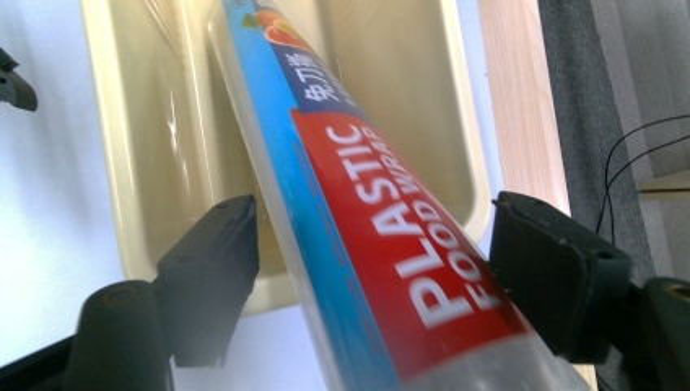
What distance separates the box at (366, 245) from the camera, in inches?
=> The camera is 3.4 in from the box at (366, 245).
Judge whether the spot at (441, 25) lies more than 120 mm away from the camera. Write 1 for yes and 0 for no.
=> 1
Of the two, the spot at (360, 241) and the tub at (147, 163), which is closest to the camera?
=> I'd say the spot at (360, 241).
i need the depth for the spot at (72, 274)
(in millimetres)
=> About 265 mm from the camera.
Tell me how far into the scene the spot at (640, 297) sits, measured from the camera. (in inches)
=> About 2.5 in from the camera.
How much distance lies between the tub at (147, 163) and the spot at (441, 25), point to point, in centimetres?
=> About 15.7 cm.
